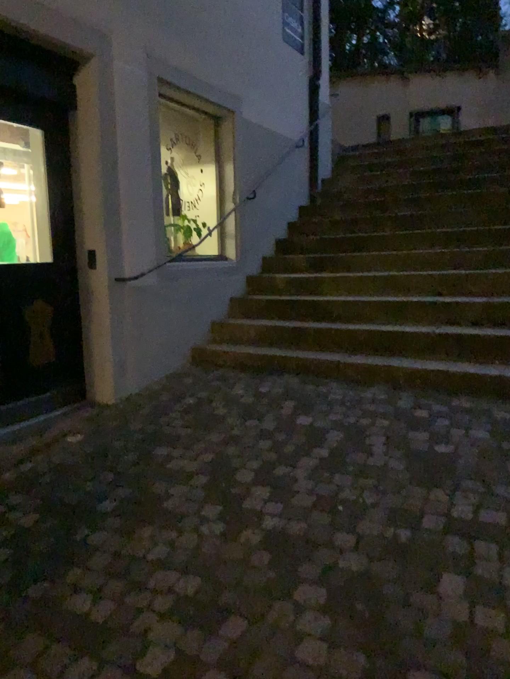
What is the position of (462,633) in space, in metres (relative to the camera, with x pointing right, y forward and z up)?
(0.59, 1.61, -0.86)

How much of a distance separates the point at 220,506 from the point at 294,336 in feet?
6.94

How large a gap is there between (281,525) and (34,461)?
57.6 inches

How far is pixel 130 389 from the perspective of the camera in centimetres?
379

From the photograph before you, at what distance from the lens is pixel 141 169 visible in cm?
373

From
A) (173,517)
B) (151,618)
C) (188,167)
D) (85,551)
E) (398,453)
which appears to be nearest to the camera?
(151,618)

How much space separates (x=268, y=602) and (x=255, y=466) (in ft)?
2.98

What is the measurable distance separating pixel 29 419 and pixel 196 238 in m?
2.17

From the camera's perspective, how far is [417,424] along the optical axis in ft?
9.73

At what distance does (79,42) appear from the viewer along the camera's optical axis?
3234 millimetres

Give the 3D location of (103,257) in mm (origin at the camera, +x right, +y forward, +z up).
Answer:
(-930, 3482, 463)

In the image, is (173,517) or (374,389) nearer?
(173,517)

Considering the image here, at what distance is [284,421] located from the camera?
3.18m

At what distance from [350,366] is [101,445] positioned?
67.5 inches

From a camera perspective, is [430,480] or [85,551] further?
[430,480]

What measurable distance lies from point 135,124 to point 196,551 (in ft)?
8.99

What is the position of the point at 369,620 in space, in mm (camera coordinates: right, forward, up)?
(347, 1693, -870)

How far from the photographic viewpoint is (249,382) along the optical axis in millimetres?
3855

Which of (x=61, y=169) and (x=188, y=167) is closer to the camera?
(x=61, y=169)

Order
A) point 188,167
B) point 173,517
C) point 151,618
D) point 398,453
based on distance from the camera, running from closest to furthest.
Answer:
point 151,618, point 173,517, point 398,453, point 188,167

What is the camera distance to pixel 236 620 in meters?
1.75

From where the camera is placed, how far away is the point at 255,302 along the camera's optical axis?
4969 mm

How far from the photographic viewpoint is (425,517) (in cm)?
215
